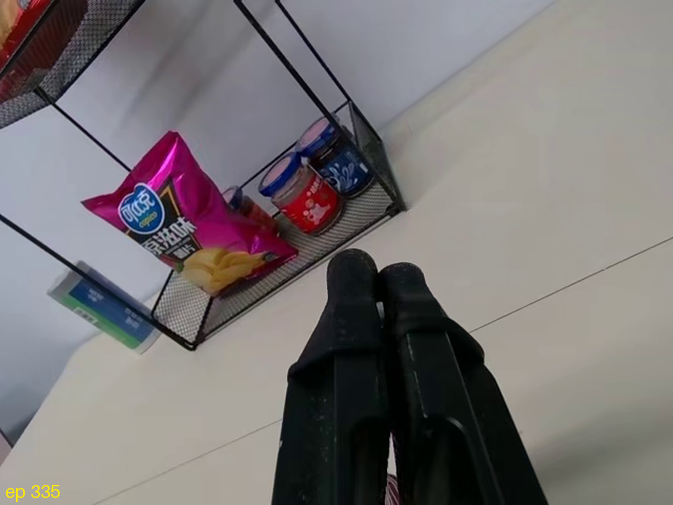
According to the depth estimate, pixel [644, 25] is 341 mm from the camera.
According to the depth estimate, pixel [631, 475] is 154 mm from the camera.
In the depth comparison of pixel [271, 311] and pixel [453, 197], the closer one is pixel [453, 197].
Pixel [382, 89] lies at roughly 545 mm from the camera.
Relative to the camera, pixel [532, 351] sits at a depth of 211 mm.
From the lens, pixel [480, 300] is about 257 mm away.
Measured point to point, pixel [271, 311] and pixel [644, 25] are 413 mm apart.
